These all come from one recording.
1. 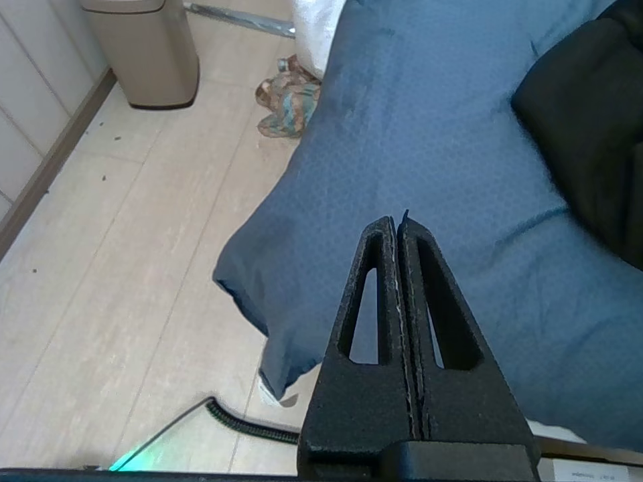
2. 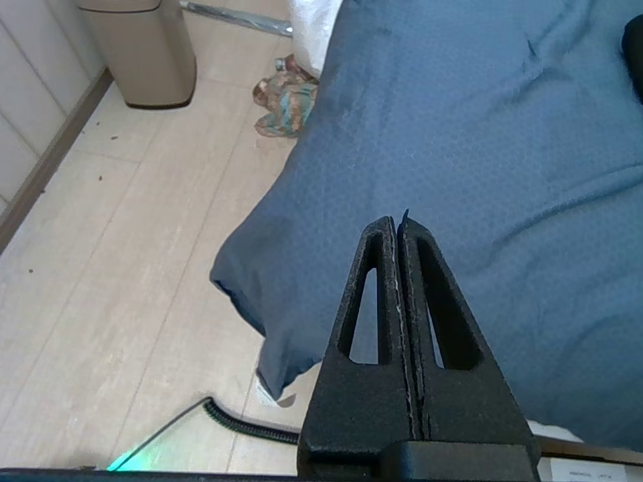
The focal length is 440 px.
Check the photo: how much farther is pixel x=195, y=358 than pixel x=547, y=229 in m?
Approximately 0.768 metres.
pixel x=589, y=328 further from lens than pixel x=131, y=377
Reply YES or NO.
NO.
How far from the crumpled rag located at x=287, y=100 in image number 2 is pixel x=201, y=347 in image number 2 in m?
Approximately 0.705 metres.
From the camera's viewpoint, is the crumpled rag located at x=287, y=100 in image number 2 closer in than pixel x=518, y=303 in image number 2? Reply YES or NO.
NO.
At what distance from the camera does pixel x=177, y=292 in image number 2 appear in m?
Approximately 1.187 metres.
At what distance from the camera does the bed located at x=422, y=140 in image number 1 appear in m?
Approximately 0.372 metres.
